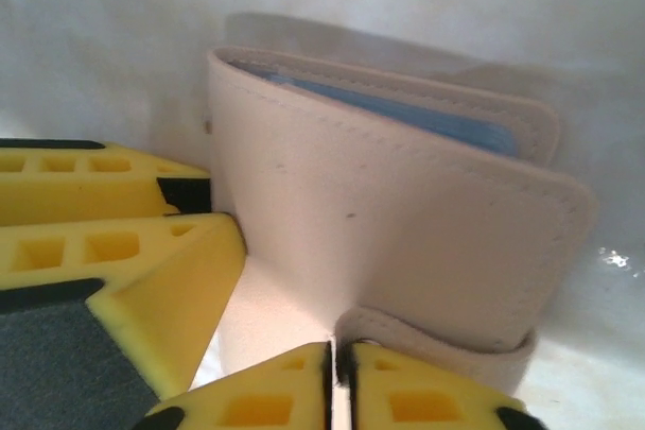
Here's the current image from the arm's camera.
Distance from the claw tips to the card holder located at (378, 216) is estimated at four centimetres.
